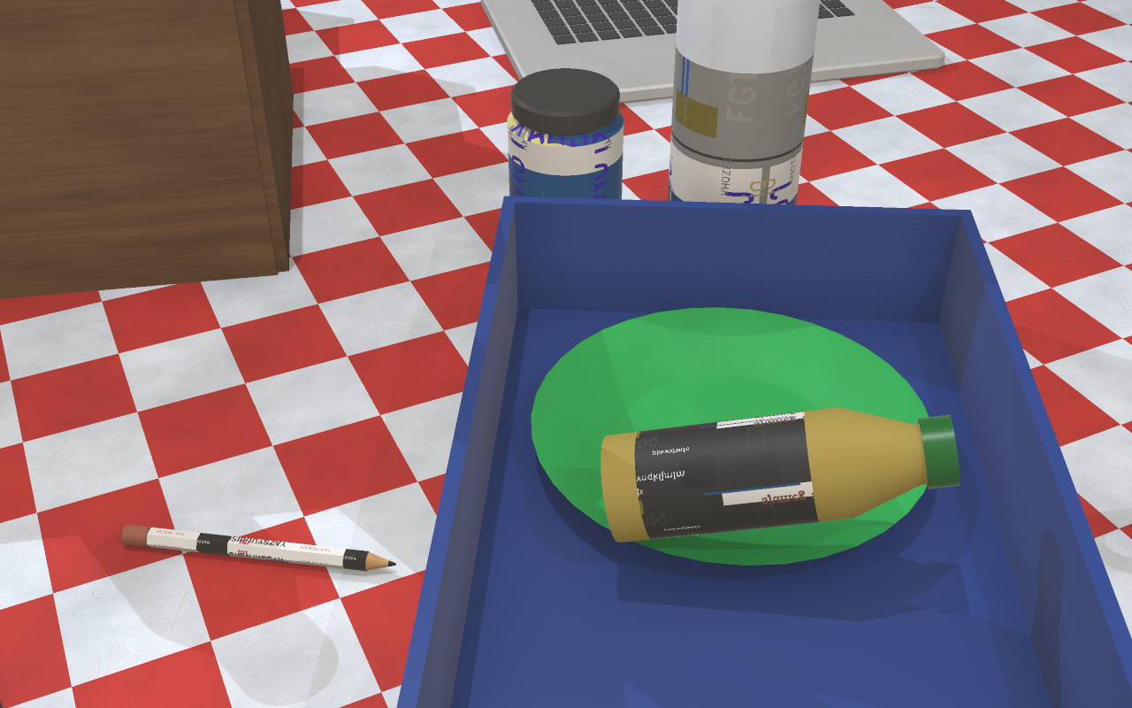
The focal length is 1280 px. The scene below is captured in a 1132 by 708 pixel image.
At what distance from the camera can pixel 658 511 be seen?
0.546 meters

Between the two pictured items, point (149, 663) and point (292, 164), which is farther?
point (292, 164)

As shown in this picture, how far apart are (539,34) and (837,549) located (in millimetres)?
628

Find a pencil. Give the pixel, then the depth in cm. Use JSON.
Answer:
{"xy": [252, 548], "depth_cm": 59.5}

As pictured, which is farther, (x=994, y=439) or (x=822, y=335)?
(x=822, y=335)

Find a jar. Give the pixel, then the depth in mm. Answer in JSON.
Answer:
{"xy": [565, 135], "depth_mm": 748}

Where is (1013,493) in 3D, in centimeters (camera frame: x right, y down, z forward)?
(20.6, 6.4, 58.9)

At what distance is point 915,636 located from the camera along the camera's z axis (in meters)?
0.558

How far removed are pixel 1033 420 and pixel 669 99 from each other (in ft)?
1.657

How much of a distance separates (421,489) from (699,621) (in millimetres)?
158

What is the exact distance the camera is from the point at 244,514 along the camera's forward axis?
0.624 metres

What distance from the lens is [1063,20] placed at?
1124mm

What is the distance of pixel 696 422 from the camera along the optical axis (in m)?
0.669

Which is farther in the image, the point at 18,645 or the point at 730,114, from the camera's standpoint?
the point at 730,114

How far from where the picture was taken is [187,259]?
781mm

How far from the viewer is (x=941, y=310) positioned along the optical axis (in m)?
0.743

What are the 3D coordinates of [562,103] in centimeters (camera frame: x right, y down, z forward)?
(-0.2, -14.6, 74.8)

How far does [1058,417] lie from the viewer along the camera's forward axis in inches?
26.89

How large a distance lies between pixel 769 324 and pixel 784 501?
7.89 inches
